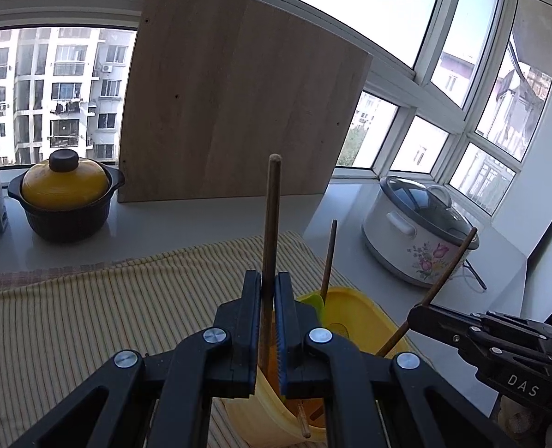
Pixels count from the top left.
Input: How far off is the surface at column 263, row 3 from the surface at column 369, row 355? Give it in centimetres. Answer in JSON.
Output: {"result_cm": 53.8}
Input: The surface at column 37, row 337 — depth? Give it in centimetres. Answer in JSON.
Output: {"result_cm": 21.8}
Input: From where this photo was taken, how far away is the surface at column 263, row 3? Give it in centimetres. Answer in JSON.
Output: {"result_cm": 39.6}
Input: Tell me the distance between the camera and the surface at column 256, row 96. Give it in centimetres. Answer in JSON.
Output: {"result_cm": 50.7}
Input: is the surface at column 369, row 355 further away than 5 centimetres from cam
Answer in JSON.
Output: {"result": true}
